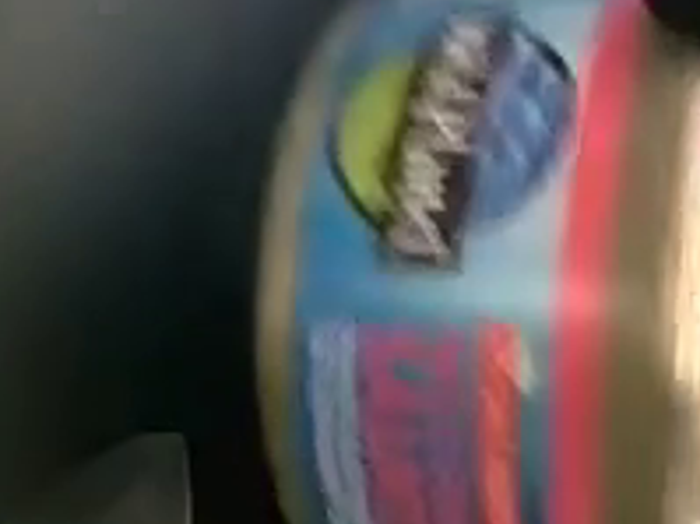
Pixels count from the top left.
1. I need to know if the spot at (114, 205) is closer than 10 cm to the camera.
No
2. How far back from the lens is the spot at (381, 504), in cm? No need to be exact.
11 cm
3. Guess how far the spot at (420, 262) is from the lens. Give it in cm. No need to be exact.
10 cm
4. How far is the spot at (311, 276) from me, looking through this camera, in cm? No need to be exact.
11 cm
5. How much is the distance from the spot at (634, 490) to the spot at (314, 356), in cm? No need to be exact.
3 cm
6. The spot at (694, 107) — depth, in cm? No need to be exact.
10 cm
7. What's the distance between the spot at (694, 107) and the spot at (381, 504), in cm? No need to be exact.
5 cm
8. Give me the range from the camera to the spot at (634, 490). Give it in cm. No need to be exact.
10 cm
